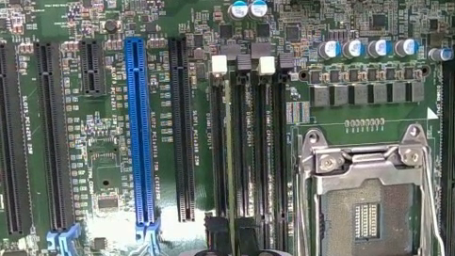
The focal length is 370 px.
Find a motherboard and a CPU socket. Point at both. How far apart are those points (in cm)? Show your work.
Motherboard: at (117, 102), depth: about 18.3 cm
CPU socket: at (365, 215), depth: about 19.8 cm
Gap across the image: about 14.2 cm
Depth gap = 19.8 - 18.3 = 1.5 cm
Distance = sqrt(gap across the image^2 + depth gap^2) = sqrt(14.2^2 + 1.5^2) = 14.3 cm
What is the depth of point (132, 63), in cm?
17.7
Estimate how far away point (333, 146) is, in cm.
19.5
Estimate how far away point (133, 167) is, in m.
0.182
